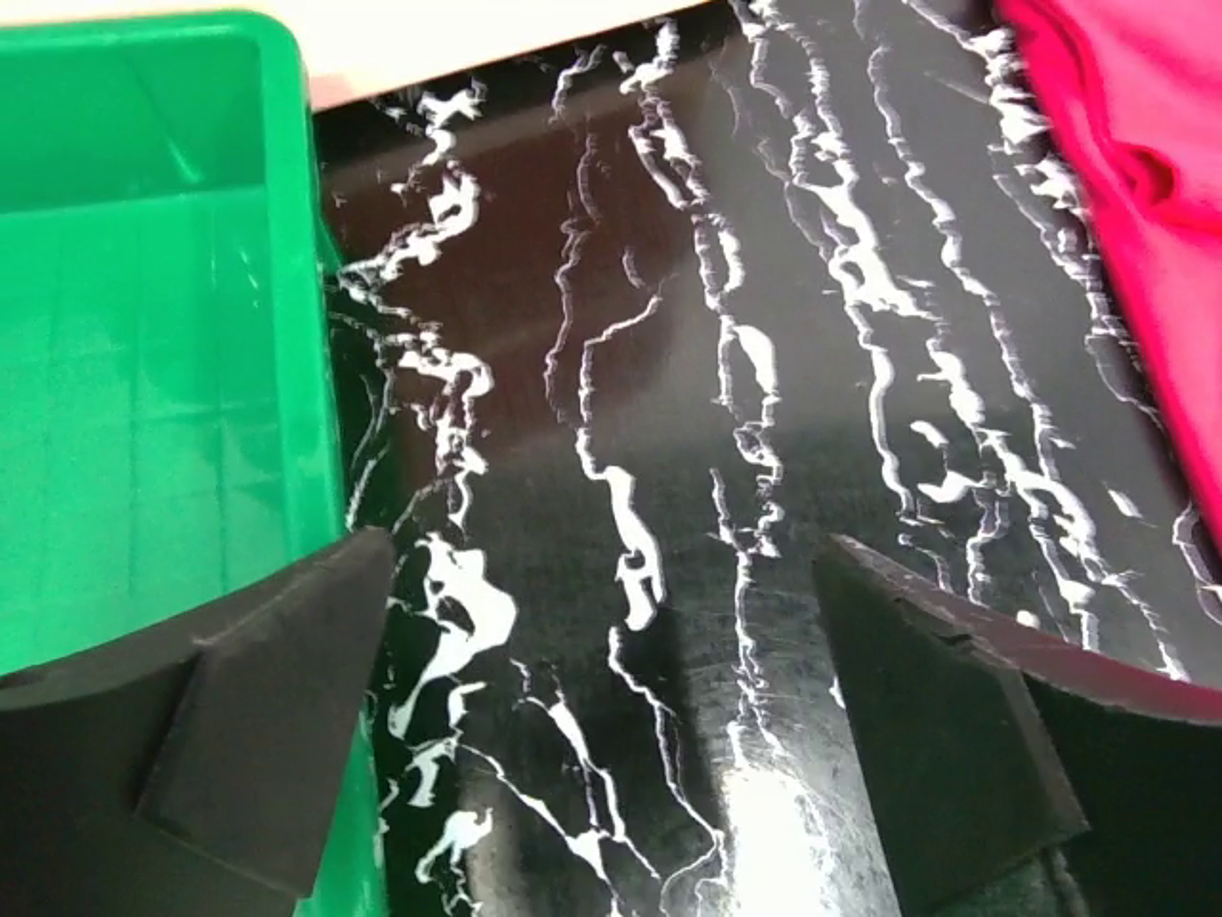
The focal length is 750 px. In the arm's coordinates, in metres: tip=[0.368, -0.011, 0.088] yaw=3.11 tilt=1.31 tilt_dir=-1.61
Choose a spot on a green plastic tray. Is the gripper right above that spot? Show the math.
Green plastic tray: at (172, 440)
Going straight down, the gripper lands at: (591, 643)
Gap right in the image ≈ -0.131 m
Gap up in the image ≈ 0.056 m
Image right, in the arm's axes = (cos(yaw), sin(yaw)) = (cos(3.11), sin(3.11)) = (-1.000, 0.032)
Image up, in the arm's axes = (-sin(yaw), cos(yaw)) = (-0.032, -1.000)
Move = gap right × image right + gap up × image up = -0.131 × (-1.000, 0.032) + 0.056 × (-0.032, -1.000) = (0.129, -0.060) m
Goal = tip + move = (0.368, -0.011) + (0.129, -0.060) = (0.497, -0.071) m
Distance to move = √(0.129² + (-0.060)²) = 0.142 m
Lined up (within 0.02 m)? 0.142 ≥ 0.02, so no
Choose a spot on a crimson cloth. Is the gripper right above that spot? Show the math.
Crimson cloth: at (1121, 71)
Going straight down, the gripper lands at: (591, 643)
Gap right in the image ≈ 0.215 m
Gap up in the image ≈ 0.236 m
Image right, in the arm's axes = (cos(yaw), sin(yaw)) = (cos(3.11), sin(3.11)) = (-1.000, 0.032)
Image up, in the arm's axes = (-sin(yaw), cos(yaw)) = (-0.032, -1.000)
Move = gap right × image right + gap up × image up = 0.215 × (-1.000, 0.032) + 0.236 × (-0.032, -1.000) = (-0.223, -0.229) m
Goal = tip + move = (0.368, -0.011) + (-0.223, -0.229) = (0.145, -0.240) m
Distance to move = √((-0.223)² + (-0.229)²) = 0.320 m
Lined up (within 0.02 m)? 0.320 ≥ 0.02, so no
